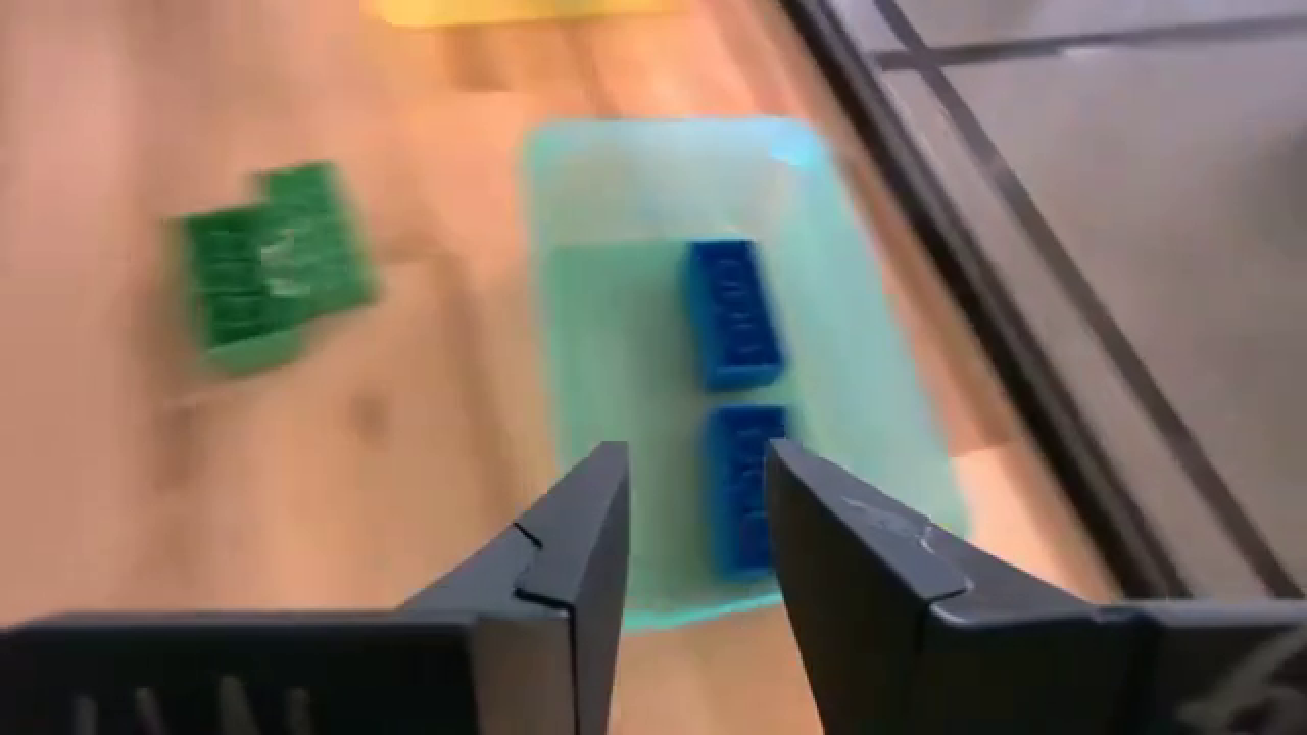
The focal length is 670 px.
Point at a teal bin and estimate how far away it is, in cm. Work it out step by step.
Pixel: (611, 307)
Endpoints: (551, 404), (883, 283)
Size in pixels = √((883 − 551)² + (404 − 283)²) = 353 px
Physical size ≈ 14.3 cm
Depth = focal length × physical size ÷ size in pixels = 670 × 14.3 ÷ 353 = 27.1 cm
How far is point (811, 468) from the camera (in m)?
0.093
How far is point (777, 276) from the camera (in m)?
0.306
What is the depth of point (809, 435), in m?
0.279
